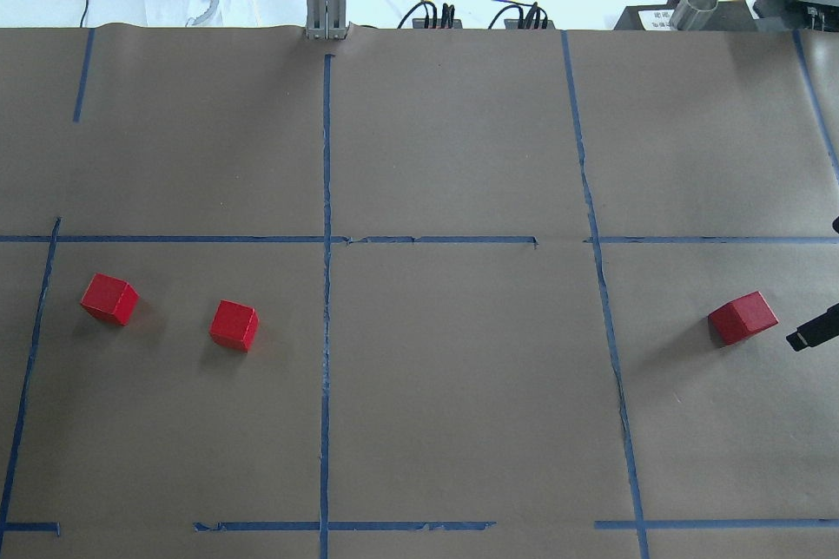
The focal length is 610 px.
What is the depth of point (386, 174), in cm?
93.9
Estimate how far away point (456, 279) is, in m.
0.877
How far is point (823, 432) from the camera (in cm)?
80.1
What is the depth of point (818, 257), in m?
0.894
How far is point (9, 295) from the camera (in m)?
0.858
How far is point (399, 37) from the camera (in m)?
1.032
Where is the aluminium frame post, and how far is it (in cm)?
(326, 19), 99.2 cm
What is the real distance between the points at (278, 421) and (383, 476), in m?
0.154
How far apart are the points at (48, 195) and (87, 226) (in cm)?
8.9
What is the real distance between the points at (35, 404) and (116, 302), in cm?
17.3
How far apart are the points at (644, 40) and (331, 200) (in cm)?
61.5
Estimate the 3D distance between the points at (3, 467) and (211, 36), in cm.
74.5
